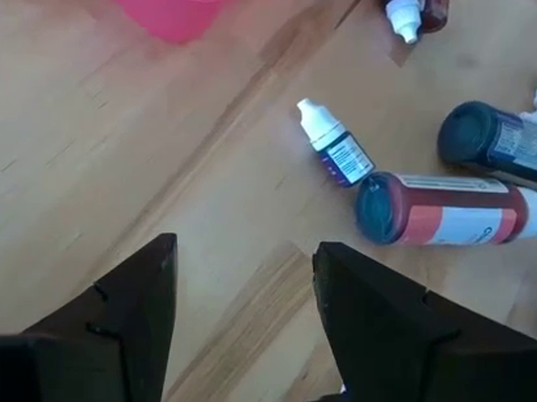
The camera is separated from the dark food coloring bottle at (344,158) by 19.6 cm.
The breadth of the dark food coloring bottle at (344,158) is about 1.6 cm.
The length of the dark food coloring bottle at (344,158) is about 4.8 cm.
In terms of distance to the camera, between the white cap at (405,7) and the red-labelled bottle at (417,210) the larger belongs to the white cap.
